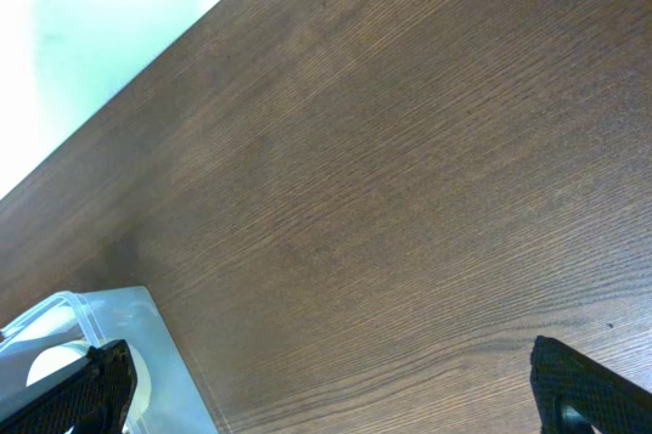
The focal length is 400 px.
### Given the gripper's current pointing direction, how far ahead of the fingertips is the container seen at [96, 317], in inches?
8.6

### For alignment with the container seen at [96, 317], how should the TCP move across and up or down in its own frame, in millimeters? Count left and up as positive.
(212, -165)

